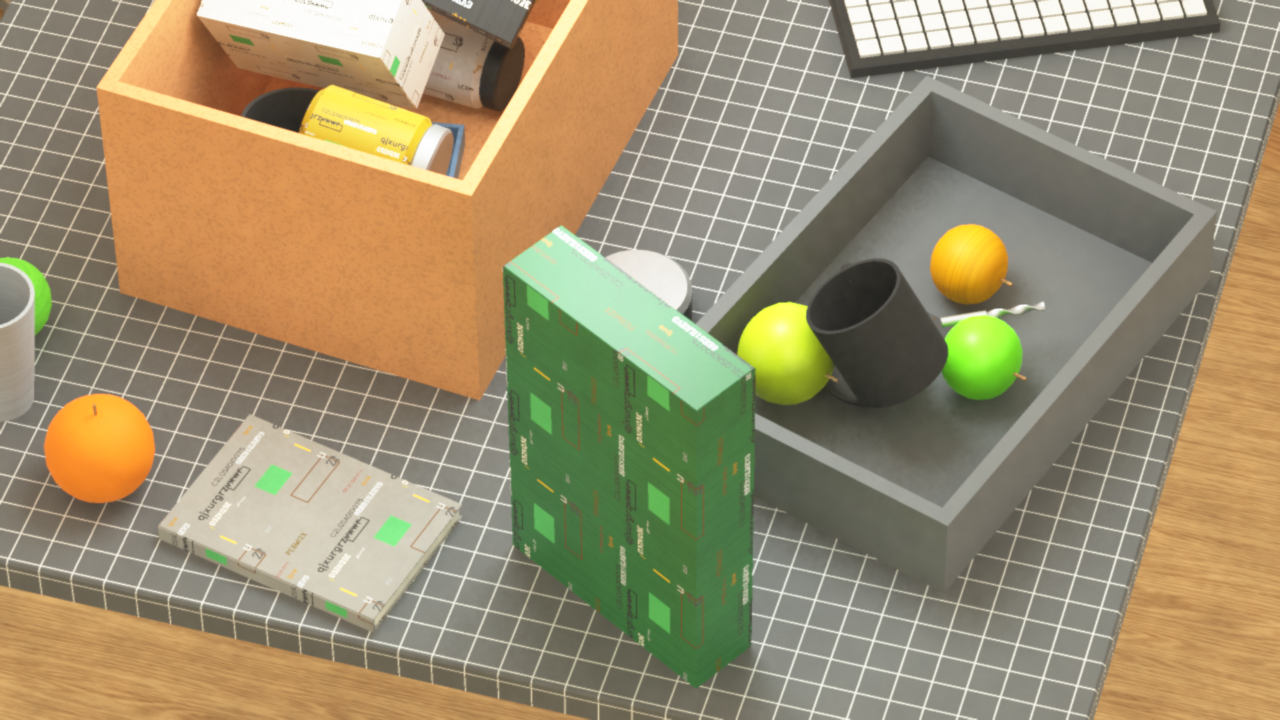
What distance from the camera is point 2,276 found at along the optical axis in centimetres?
390.7

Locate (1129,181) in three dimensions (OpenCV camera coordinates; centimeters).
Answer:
(37.2, -13.6, 400.4)

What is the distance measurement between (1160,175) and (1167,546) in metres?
0.913

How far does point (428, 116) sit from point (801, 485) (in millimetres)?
508

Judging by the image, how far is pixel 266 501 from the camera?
387.2 cm

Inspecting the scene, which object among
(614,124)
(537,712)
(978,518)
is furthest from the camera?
(537,712)

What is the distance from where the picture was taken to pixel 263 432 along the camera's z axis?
12.853ft

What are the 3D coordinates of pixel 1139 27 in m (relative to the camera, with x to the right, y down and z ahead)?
(0.399, -0.265, 4.205)

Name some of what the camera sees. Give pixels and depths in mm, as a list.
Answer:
- book (311, 522): 3858 mm

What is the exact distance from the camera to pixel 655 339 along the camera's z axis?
3.593 m

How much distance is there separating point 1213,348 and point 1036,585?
1342 mm

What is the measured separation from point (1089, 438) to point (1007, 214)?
0.235 meters

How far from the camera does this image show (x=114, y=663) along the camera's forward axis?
4.875 metres

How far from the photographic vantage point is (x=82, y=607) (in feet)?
16.144

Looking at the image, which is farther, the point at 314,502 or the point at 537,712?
the point at 537,712

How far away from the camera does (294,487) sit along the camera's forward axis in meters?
3.881

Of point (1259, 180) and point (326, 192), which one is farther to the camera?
point (1259, 180)

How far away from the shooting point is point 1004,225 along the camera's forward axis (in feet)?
13.364
